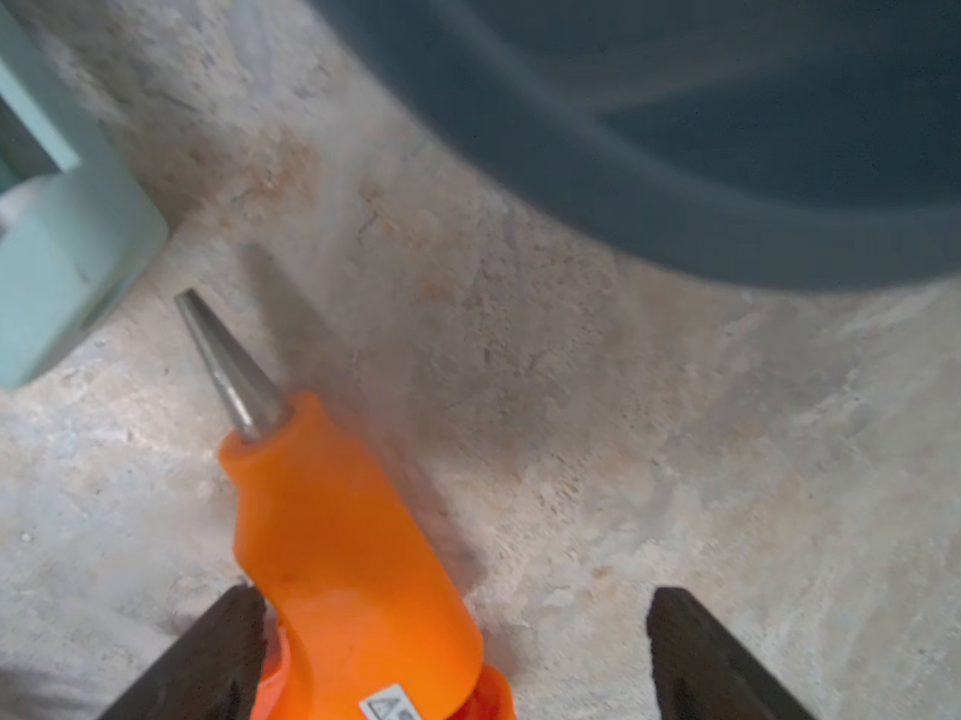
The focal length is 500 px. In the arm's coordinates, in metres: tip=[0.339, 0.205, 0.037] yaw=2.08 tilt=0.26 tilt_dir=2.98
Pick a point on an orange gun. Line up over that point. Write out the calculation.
Orange gun: pixel (350, 544)
Spot straight below the gripper: (454, 592)
Offset right in the picture ≈ -0.019 m
Offset up in the picture ≈ 0.014 m
Picture right, in the arm's axes = (cos(yaw), sin(yaw)) = (cos(2.08), sin(2.08)) = (-0.487, 0.873)
Picture up, in the arm's axes = (-sin(yaw), cos(yaw)) = (-0.873, -0.487)
Move = offset right · picture right + offset up · picture up = -0.019 · (-0.487, 0.873) + 0.014 · (-0.873, -0.487) = (-0.003, -0.023) m
Goal = tip + move = (0.339, 0.205) + (-0.003, -0.023) = (0.336, 0.182) m
Length of the move = √((-0.003)² + (-0.023)²) = 0.023 m
Already lined up (within 0.02 m)? 0.023 ≥ 0.02, so no
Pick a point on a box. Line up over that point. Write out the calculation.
Box: pixel (766, 44)
Spot straight below the gripper: (454, 592)
Offset right in the picture ≈ 0.059 m
Offset up in the picture ≈ 0.096 m
Picture right, in the arm's axes = (cos(yaw), sin(yaw)) = (cos(2.08), sin(2.08)) = (-0.487, 0.873)
Picture up, in the arm's axes = (-sin(yaw), cos(yaw)) = (-0.873, -0.487)
Move = offset right · picture right + offset up · picture up = 0.059 · (-0.487, 0.873) + 0.096 · (-0.873, -0.487) = (-0.113, 0.005) m
Goal = tip + move = (0.339, 0.205) + (-0.113, 0.005) = (0.226, 0.210) m
Length of the move = √((-0.113)² + 0.005²) = 0.113 m
Already lined up (within 0.02 m)? 0.113 ≥ 0.02, so no
